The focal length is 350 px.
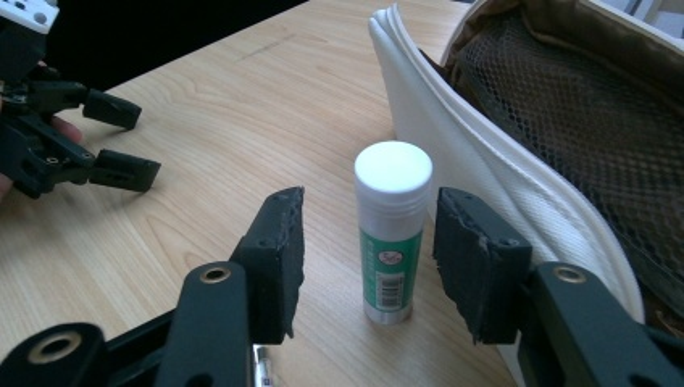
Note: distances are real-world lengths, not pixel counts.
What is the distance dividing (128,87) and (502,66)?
1.223 feet

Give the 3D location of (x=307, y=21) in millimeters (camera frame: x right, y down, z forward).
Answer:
(-44, -232, 468)

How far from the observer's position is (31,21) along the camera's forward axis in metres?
0.19

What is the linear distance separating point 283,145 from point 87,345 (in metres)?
0.24

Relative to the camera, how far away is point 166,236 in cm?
22.8

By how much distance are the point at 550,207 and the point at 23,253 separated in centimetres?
29.9

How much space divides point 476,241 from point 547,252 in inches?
0.95

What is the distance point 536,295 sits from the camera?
0.230ft

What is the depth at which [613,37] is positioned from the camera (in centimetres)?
15.0

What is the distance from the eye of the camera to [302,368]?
0.16 metres

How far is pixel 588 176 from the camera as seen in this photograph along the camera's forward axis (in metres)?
0.15

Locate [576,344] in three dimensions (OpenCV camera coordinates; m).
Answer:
(0.037, 0.023, 0.054)

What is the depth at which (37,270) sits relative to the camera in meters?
0.22

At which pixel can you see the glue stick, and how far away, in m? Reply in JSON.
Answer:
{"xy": [391, 231], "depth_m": 0.120}

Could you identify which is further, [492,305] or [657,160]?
[657,160]

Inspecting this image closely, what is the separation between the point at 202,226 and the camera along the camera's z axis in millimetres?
231

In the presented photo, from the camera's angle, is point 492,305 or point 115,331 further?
point 115,331

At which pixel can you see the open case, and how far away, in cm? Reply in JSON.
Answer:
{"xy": [518, 170], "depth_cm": 9.5}

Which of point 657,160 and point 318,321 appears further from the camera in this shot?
point 318,321
